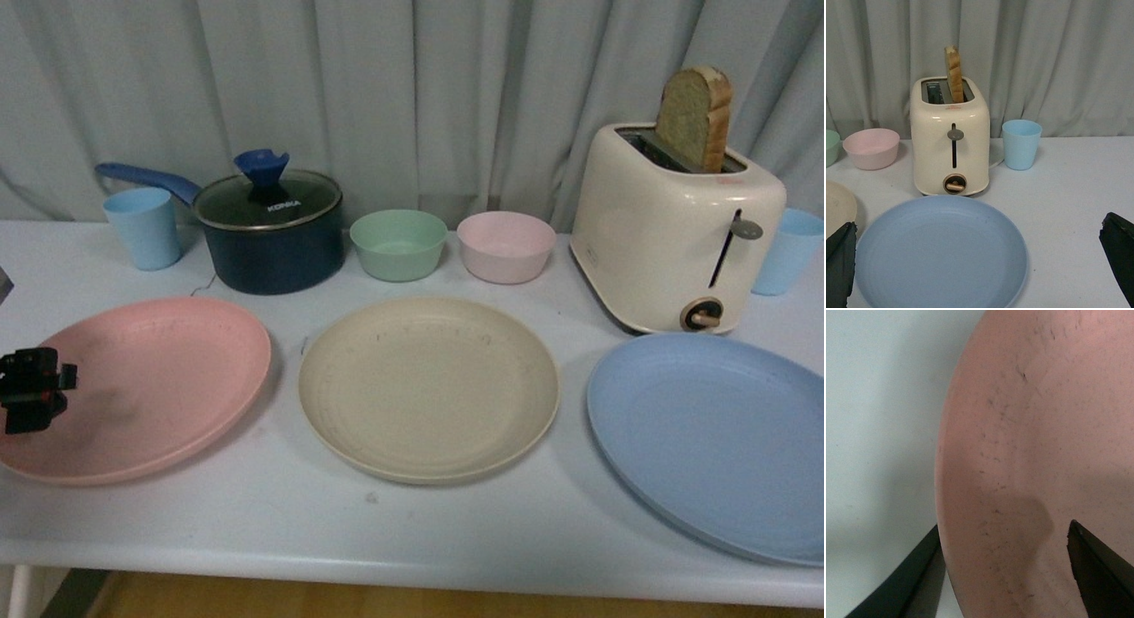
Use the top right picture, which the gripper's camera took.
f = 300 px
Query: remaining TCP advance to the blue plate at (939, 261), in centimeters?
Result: About 20 centimeters along the axis.
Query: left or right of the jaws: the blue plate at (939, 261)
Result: Left!
